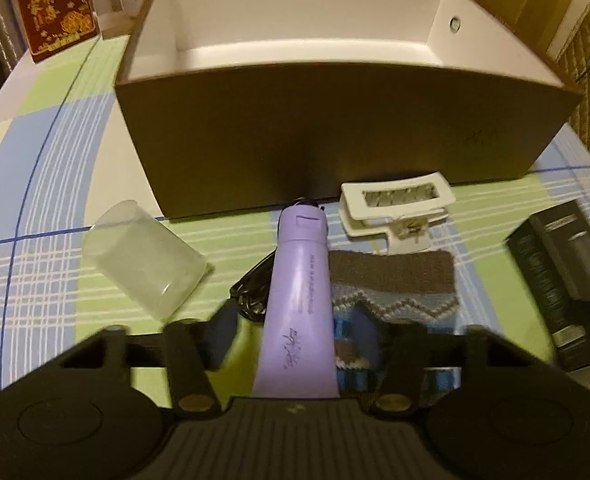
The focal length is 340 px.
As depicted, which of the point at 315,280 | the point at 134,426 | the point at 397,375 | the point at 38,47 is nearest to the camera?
the point at 134,426

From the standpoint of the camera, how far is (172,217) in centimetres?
22.7

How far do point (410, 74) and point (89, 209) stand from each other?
0.246 meters

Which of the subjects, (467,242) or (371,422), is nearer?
(371,422)

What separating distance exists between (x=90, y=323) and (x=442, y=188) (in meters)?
0.268

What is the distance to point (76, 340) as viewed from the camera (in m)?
0.182

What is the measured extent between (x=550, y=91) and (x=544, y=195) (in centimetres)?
13.9

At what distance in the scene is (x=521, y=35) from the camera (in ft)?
0.753

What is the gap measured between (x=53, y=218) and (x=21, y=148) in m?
0.119

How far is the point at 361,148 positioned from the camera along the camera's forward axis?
0.669ft

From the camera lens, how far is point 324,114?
6.76 inches

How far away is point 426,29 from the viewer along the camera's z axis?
1.199 feet

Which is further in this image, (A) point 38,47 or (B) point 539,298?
(A) point 38,47

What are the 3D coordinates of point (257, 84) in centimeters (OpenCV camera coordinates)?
(-1.8, -7.3, 14.6)

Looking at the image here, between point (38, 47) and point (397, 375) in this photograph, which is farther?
point (38, 47)

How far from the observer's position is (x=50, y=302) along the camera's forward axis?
0.192 m

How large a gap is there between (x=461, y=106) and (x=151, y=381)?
0.832ft

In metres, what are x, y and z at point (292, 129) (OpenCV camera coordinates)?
(-0.002, -0.061, 0.178)

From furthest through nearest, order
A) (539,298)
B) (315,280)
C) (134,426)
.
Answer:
(539,298)
(315,280)
(134,426)

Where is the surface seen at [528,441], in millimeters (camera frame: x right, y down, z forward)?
(42, 37, 42)

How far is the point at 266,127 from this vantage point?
0.568ft

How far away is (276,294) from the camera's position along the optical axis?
0.166 metres

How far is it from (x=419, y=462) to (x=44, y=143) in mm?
372
